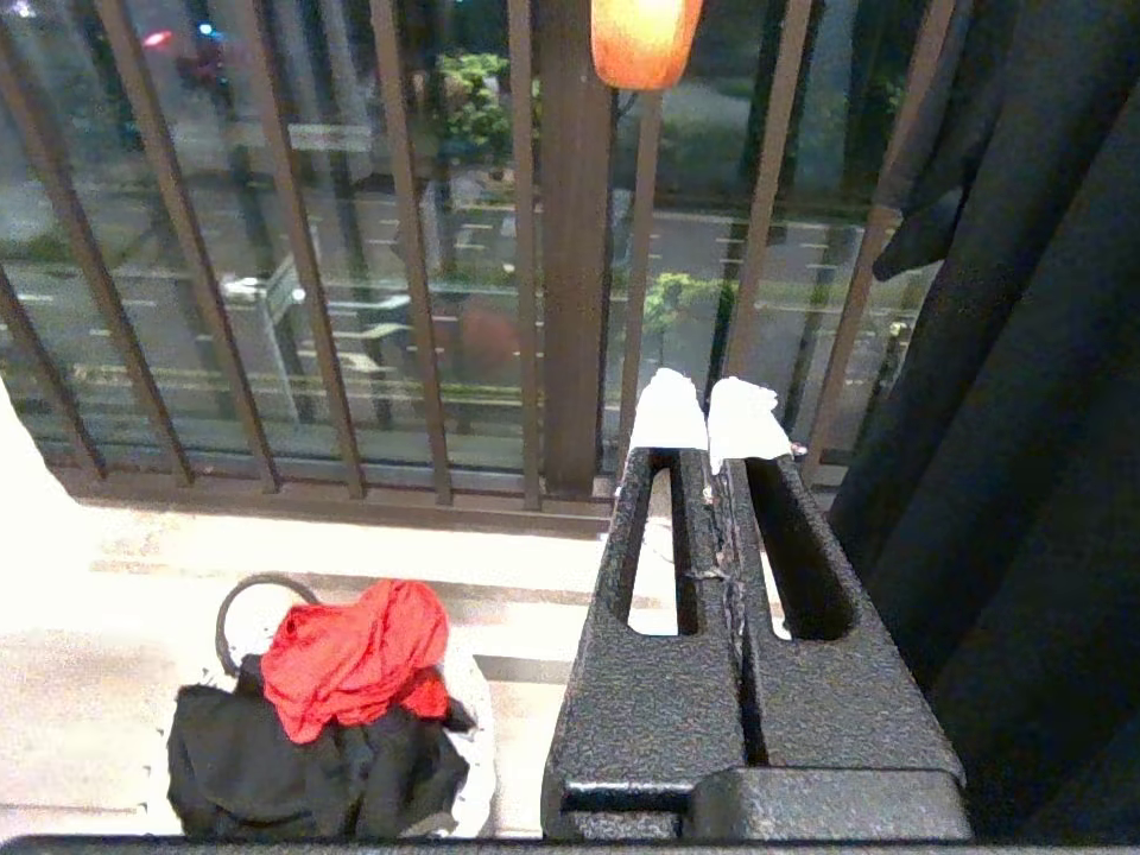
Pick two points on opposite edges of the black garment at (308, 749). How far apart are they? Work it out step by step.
Real span ~ 30.9 cm
Edge pixels: (169, 749), (454, 749)
Span in pixels = 454 - 169 = 285 px
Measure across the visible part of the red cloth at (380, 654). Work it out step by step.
Real span ~ 20.7 cm
Edge pixels: (262, 676), (446, 642)
Span in pixels = sqrt((446 - 262)**2 + (676 - 642)**2) = 187 px
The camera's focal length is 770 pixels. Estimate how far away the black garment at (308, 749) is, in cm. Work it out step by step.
Distance = focal length * real span / span in pixels = 770 * 30.9 / 285 = 83.5 cm
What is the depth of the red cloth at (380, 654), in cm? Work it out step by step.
Distance = focal length * real span / span in pixels = 770 * 20.7 / 187 = 85.2 cm
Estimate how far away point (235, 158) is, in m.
0.856
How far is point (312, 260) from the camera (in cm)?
93.8
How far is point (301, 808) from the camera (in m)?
0.794
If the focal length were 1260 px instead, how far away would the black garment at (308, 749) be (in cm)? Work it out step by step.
Distance = focal length * real span / span in pixels = 1260 * 30.9 / 285 = 136.6 cm
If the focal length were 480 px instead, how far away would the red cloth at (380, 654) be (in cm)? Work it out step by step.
Distance = focal length * real span / span in pixels = 480 * 20.7 / 187 = 53.1 cm
